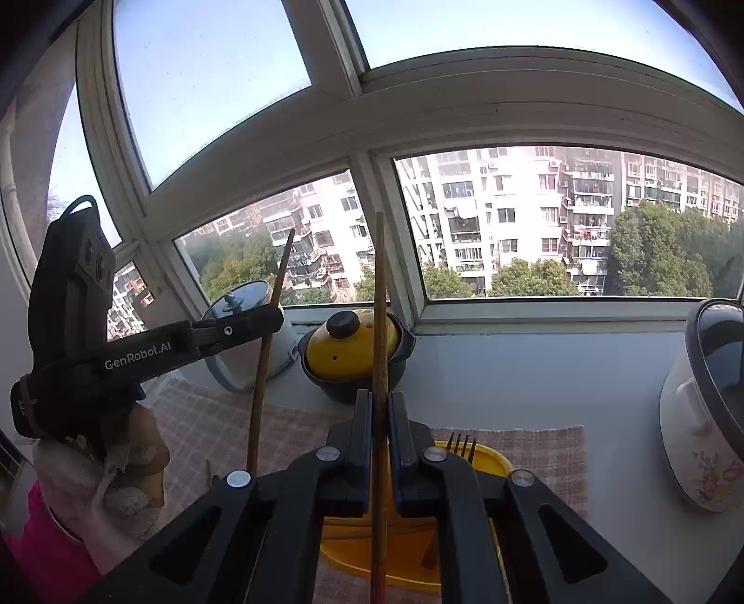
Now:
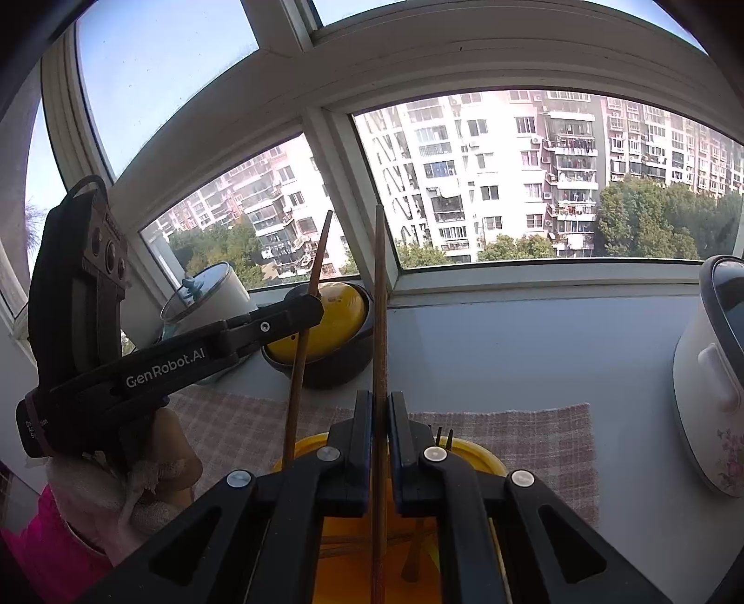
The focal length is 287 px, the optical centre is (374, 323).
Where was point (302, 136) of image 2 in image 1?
[348, 173]
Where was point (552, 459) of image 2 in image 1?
[550, 471]
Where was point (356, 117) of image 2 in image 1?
[397, 161]
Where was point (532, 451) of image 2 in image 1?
[533, 463]
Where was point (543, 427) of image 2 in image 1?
[544, 443]
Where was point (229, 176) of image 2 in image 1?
[271, 200]
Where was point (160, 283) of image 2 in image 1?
[190, 291]
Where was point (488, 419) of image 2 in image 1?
[498, 435]
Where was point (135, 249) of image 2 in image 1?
[169, 256]
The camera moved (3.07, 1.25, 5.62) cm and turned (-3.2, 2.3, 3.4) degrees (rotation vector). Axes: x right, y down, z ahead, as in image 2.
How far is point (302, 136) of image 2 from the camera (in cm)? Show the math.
In image 1: (348, 173)
Lens distortion: too large to triangulate
Estimated depth ≈ 36.3 cm
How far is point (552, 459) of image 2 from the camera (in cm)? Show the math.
In image 1: (550, 471)
Lens distortion: too large to triangulate
Estimated depth ≈ 22.3 cm
